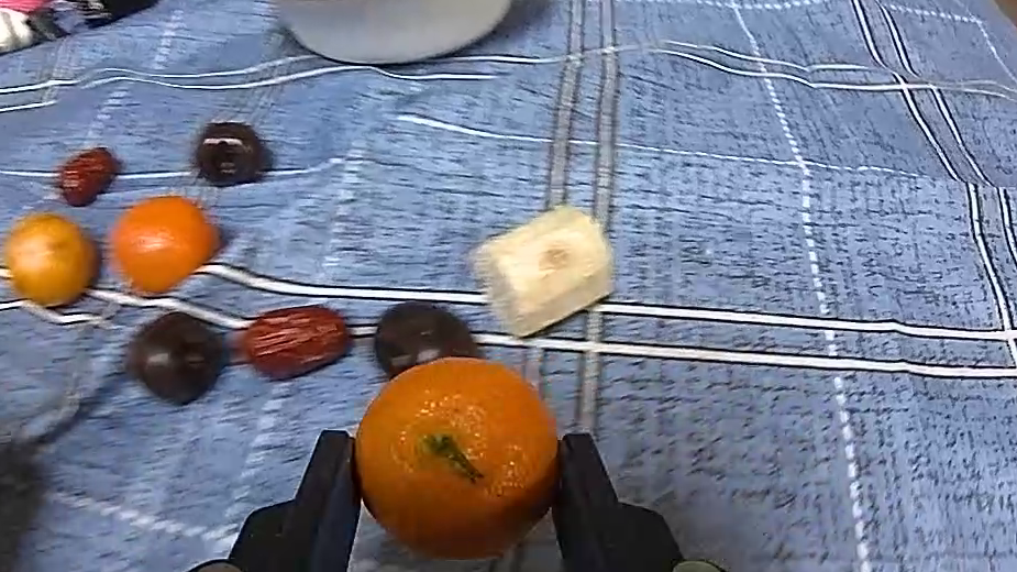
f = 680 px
If your eyes travel up the frame, which of the orange at pixel [454, 446] or the white chunk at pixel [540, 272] is the final one they meet?
The white chunk
With view-space z negative in front of the camera, would the white chunk or the orange at pixel [454, 446] have a z of smaller magnitude? Answer the white chunk or the orange at pixel [454, 446].
The orange
